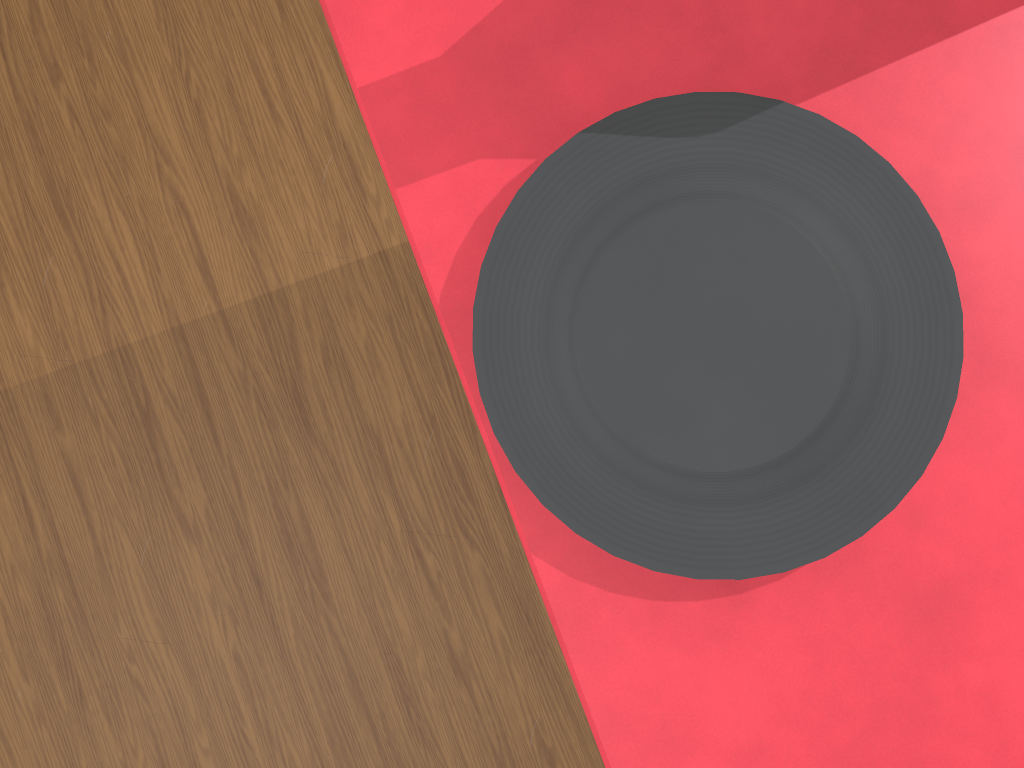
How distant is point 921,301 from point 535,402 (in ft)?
0.488

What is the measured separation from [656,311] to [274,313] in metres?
0.885

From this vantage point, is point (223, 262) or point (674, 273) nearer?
point (674, 273)

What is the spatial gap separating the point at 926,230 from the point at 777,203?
5.6 cm

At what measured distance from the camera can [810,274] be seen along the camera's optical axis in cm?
49.8

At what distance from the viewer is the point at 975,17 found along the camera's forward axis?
1.679ft

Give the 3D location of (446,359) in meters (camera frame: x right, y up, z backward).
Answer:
(-0.066, 0.025, -1.327)

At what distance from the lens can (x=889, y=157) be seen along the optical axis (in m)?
0.507

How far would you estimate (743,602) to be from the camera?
1.613 feet

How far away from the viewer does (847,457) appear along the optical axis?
48.6 centimetres

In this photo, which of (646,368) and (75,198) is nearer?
(646,368)

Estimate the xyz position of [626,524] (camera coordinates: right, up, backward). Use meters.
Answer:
(0.042, -0.051, -0.481)

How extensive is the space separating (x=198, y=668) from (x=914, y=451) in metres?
0.970

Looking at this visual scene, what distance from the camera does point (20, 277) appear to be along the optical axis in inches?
52.43

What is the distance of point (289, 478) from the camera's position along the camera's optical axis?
131.6 cm

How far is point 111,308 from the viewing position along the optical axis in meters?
1.330

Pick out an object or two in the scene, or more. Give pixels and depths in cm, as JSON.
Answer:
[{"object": "plate", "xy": [718, 335], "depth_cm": 49.6}]

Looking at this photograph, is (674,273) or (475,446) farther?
(475,446)
